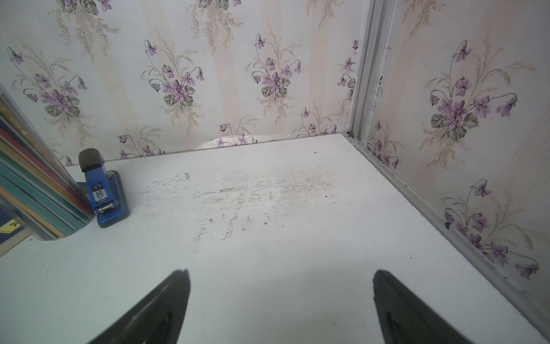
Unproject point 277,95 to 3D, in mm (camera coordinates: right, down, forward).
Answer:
(2, -172, 471)

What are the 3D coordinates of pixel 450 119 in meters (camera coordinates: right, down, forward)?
(0.274, -0.076, 0.303)

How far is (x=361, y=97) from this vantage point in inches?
19.04

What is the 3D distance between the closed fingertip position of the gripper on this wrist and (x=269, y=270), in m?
0.133

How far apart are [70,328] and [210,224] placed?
0.151 meters

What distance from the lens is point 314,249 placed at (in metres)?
0.235

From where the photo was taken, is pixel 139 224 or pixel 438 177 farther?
pixel 438 177

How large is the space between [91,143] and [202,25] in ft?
1.176

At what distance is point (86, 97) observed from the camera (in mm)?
404

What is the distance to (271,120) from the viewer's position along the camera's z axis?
498 mm

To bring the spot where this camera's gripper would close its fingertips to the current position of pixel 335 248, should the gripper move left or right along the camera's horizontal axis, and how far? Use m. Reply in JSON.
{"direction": "right", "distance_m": 0.071}

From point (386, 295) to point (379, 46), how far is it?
1.592 ft

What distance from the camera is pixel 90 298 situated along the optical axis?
0.202 meters

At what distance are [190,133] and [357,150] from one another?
0.393 m

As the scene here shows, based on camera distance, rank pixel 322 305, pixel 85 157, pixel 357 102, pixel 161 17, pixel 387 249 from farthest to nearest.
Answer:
1. pixel 357 102
2. pixel 161 17
3. pixel 85 157
4. pixel 387 249
5. pixel 322 305

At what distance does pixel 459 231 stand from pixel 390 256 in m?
0.176

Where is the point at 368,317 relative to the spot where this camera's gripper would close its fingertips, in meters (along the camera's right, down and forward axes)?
(0.084, 0.076, 0.084)

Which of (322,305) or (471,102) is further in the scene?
(471,102)

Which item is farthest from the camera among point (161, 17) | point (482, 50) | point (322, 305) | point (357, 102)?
point (357, 102)

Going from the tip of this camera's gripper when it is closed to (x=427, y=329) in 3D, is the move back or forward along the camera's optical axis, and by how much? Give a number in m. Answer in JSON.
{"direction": "back", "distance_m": 0.033}

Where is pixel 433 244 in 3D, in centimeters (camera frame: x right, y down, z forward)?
(19.0, 8.3, 23.3)

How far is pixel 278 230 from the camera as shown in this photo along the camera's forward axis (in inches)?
10.23

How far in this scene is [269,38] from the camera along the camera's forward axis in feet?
1.344

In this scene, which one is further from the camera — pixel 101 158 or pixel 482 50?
pixel 101 158

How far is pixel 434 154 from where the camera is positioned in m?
0.334

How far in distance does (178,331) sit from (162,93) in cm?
45.8

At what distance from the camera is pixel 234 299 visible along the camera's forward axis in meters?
0.195
